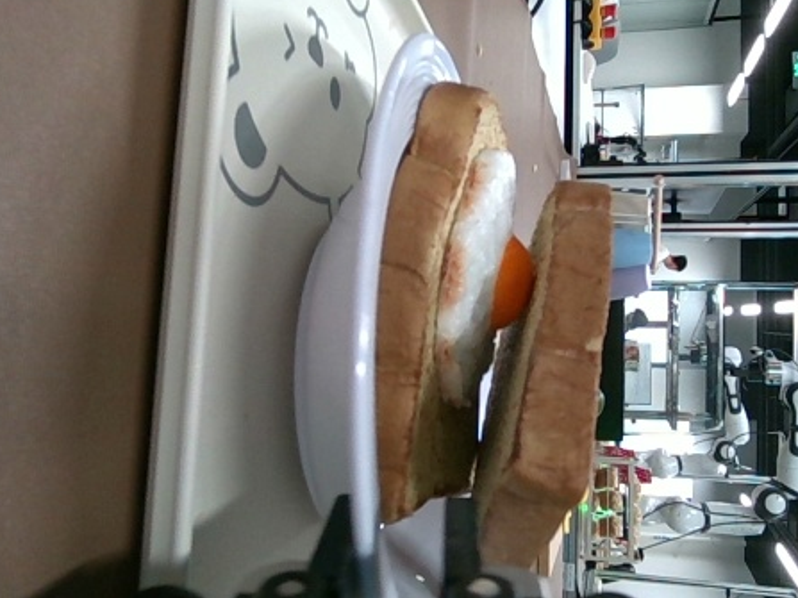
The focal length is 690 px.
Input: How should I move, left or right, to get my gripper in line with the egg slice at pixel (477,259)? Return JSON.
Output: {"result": "right"}
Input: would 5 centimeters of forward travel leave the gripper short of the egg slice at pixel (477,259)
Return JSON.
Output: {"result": false}
